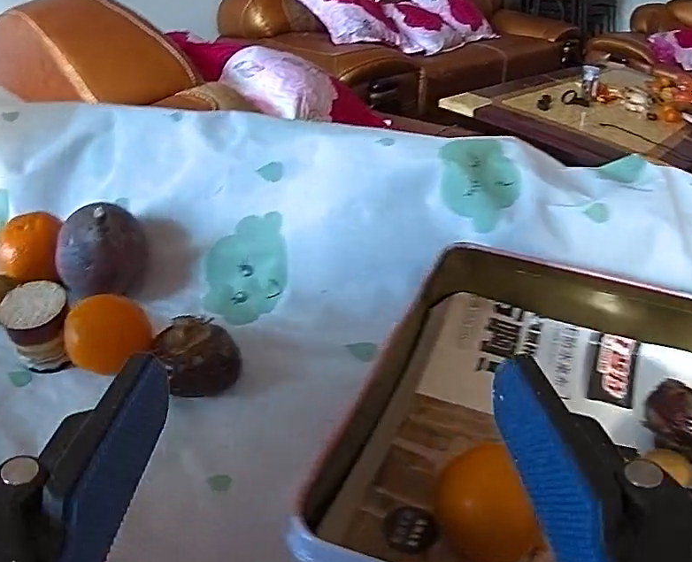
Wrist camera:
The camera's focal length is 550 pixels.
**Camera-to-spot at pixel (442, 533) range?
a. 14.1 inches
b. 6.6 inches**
b

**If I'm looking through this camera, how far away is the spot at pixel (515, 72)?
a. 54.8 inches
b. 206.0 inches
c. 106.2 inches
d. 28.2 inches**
c

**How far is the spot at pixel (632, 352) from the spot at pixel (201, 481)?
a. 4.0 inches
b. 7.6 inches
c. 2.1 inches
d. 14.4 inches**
b

